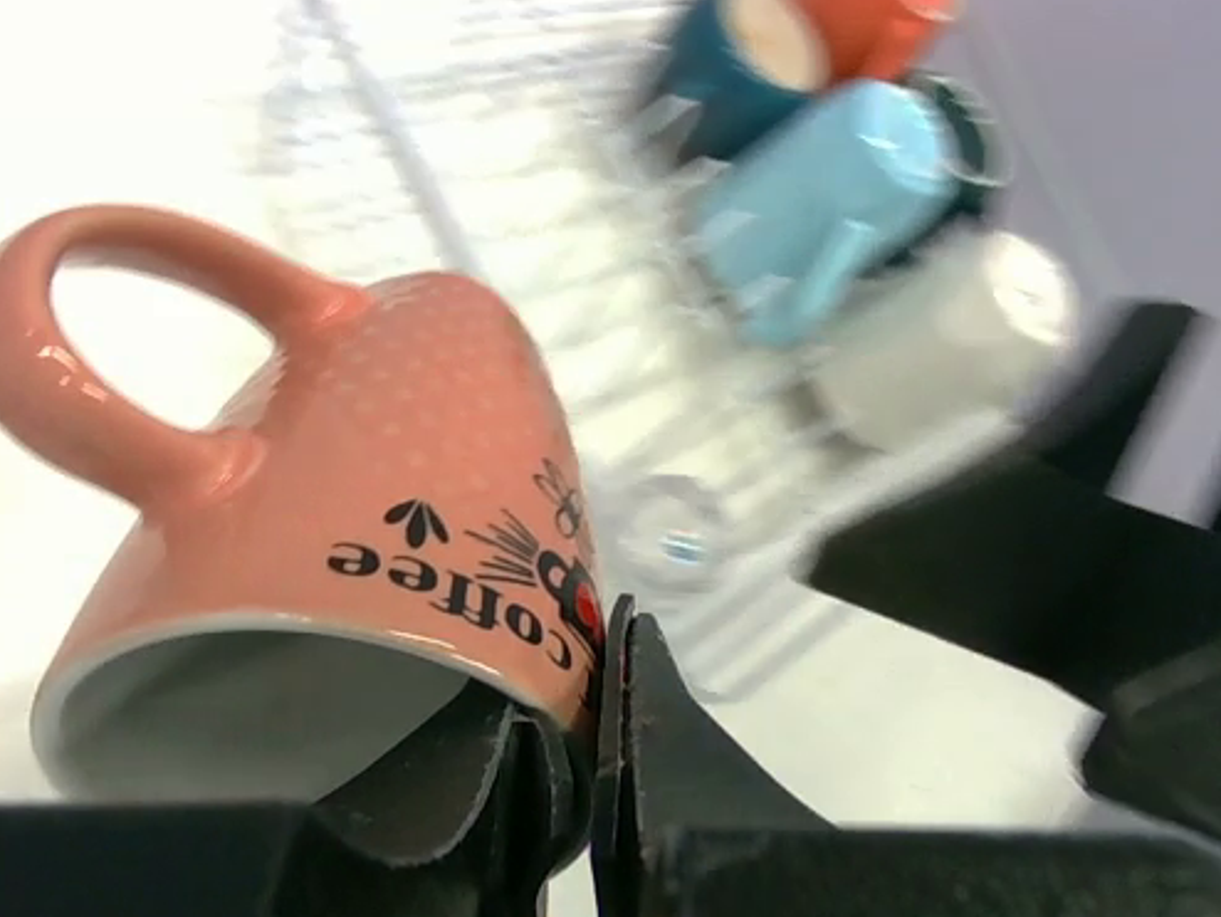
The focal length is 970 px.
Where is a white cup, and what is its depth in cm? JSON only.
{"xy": [972, 327], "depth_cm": 44.7}
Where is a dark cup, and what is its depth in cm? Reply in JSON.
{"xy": [742, 67], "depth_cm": 46.0}
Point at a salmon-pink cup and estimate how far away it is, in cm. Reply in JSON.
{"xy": [878, 1], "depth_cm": 49.0}
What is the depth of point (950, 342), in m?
0.455
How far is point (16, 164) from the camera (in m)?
0.341
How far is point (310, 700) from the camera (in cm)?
14.6
